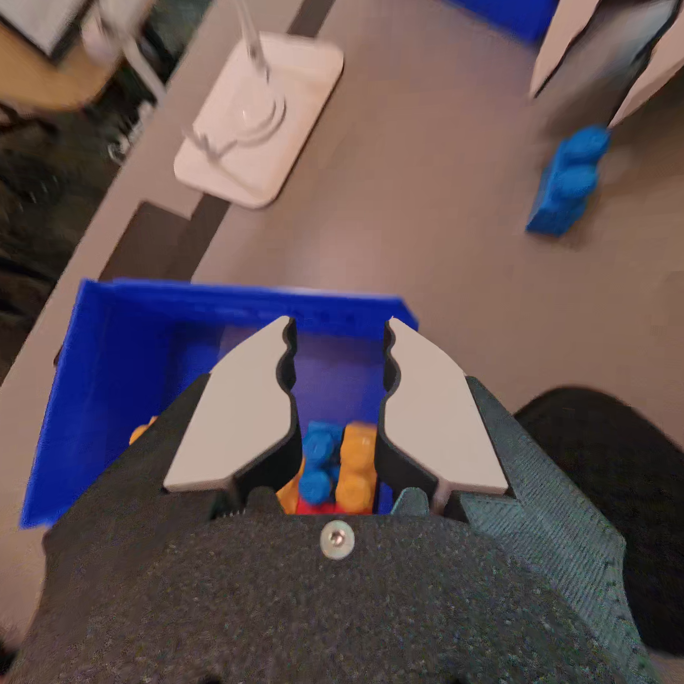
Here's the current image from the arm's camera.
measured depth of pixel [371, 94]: 34 centimetres
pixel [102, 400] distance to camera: 28 centimetres
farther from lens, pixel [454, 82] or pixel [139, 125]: pixel [139, 125]
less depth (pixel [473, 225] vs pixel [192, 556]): pixel [192, 556]
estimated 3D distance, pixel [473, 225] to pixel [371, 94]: 21 centimetres
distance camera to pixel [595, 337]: 25 centimetres
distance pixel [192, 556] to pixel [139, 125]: 185 centimetres
